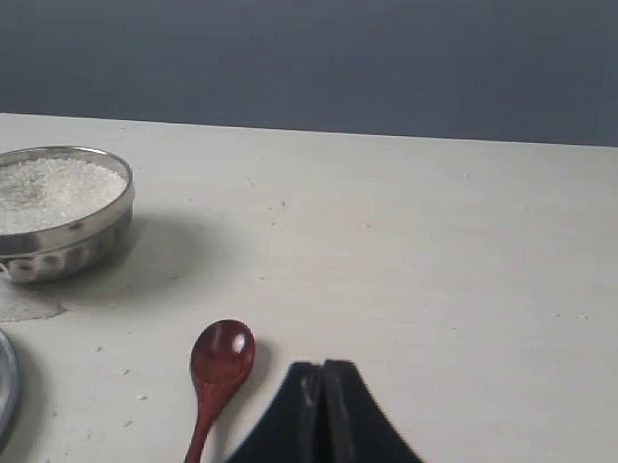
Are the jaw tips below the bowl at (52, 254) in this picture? Yes.
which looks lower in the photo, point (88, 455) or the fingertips In the photo, point (88, 455) appears lower than the fingertips.
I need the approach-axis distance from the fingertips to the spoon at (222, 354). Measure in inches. Still 8.0 in.
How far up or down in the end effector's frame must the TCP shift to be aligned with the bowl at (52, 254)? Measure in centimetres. Move 6.2 cm down.
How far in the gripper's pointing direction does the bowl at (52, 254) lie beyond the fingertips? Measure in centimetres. 25.4 cm more.
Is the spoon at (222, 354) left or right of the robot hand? Left.
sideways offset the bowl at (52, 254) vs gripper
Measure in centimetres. Close to 18.0 cm left.
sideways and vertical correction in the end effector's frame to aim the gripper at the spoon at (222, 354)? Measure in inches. You'd move 2.4 in left and 4.4 in down.
